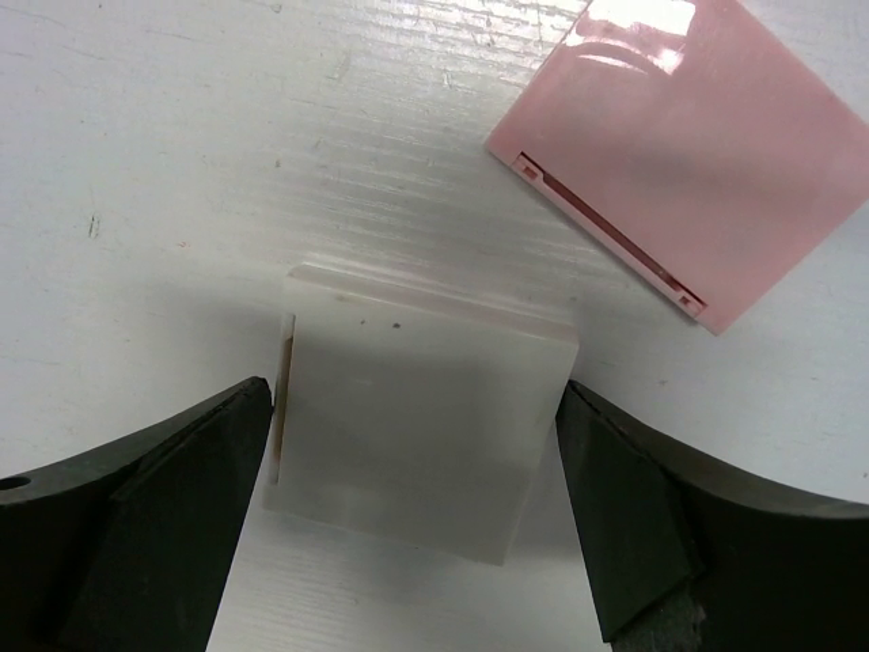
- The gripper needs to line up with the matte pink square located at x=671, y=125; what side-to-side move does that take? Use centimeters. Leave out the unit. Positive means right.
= 5.8
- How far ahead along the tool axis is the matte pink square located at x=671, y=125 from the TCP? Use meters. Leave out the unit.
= 0.026
